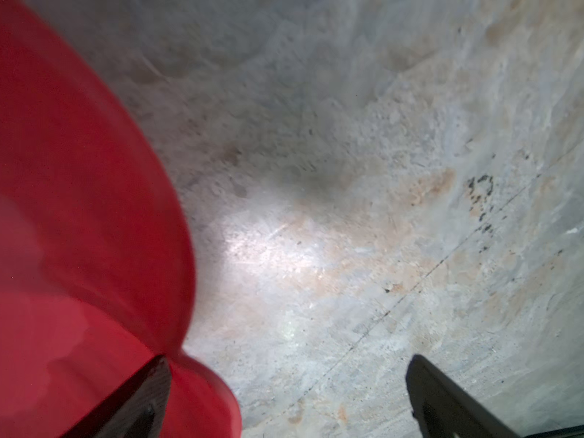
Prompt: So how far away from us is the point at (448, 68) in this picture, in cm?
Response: Around 10.1cm.

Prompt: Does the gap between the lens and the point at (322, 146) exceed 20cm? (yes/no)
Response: No.

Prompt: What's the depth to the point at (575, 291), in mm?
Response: Around 220mm.

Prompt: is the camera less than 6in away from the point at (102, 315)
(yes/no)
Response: Yes.

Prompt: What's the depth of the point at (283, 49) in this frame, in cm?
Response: Around 8.3cm.

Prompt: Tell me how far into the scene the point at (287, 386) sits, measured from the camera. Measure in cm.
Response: Around 16.2cm.

